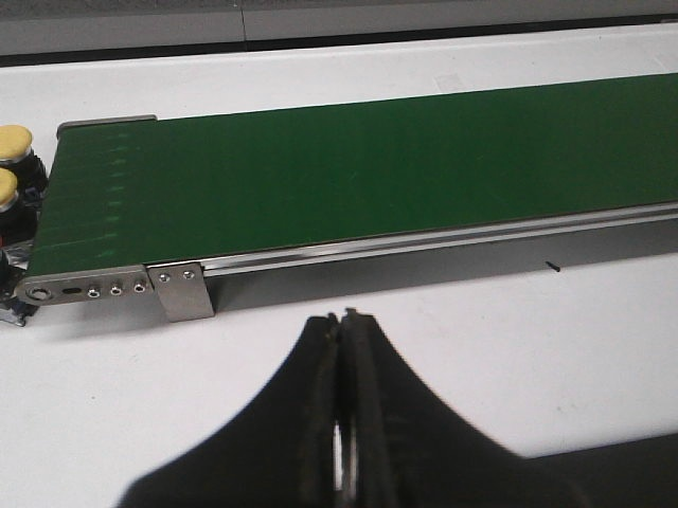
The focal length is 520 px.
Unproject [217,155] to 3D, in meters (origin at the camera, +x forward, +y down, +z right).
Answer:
(0.412, -0.060, -0.097)

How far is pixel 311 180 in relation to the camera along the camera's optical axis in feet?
1.300

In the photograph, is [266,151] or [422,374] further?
[266,151]

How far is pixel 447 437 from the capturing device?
0.233 ft

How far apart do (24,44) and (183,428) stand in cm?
48.1

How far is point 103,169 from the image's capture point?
39.8 centimetres

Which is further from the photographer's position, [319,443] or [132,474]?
[132,474]

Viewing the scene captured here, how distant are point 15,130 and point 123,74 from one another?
7.56 inches

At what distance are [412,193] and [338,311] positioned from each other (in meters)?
0.108

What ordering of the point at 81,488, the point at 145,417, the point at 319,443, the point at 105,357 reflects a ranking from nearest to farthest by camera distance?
the point at 319,443 → the point at 81,488 → the point at 145,417 → the point at 105,357

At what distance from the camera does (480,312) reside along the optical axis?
40.6 centimetres

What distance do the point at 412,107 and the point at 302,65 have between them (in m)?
0.207

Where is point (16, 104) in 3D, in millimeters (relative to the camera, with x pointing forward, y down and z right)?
(550, -133, -340)

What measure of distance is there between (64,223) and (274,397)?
33.6 centimetres

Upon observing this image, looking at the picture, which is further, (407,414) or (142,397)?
(142,397)

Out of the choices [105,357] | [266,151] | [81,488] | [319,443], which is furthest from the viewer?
[266,151]

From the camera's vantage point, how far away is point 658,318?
0.408 meters

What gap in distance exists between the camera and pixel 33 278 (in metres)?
0.333

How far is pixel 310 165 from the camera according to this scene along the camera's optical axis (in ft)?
1.335

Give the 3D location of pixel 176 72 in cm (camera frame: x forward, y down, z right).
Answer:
(59.2, -17.9, -18.5)

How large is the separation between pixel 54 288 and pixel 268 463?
324mm

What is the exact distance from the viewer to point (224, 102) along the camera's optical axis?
56.2cm

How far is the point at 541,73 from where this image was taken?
0.608m
